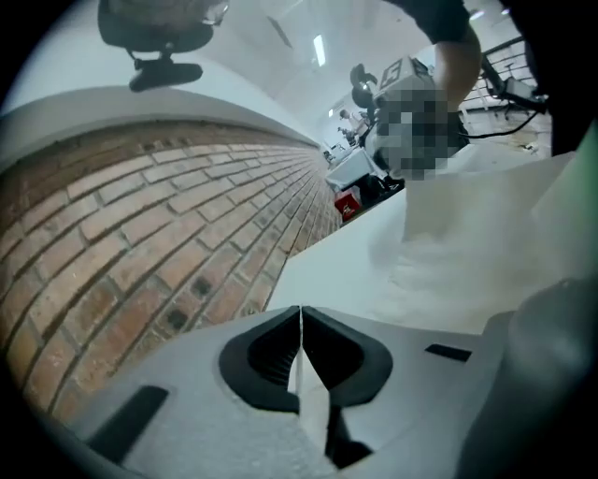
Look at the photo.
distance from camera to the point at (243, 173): 0.538 m
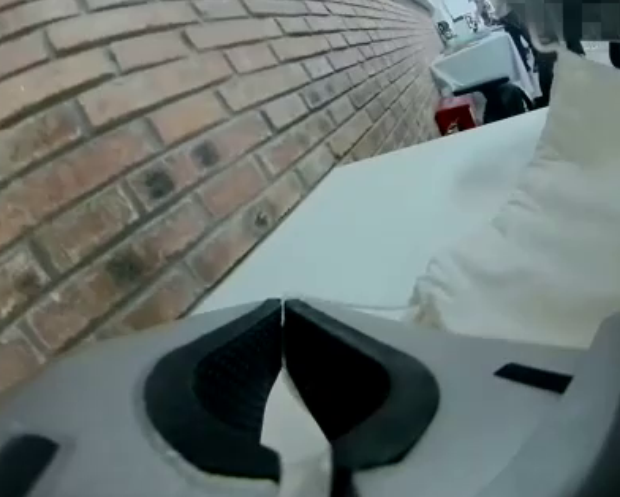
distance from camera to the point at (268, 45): 0.350 m
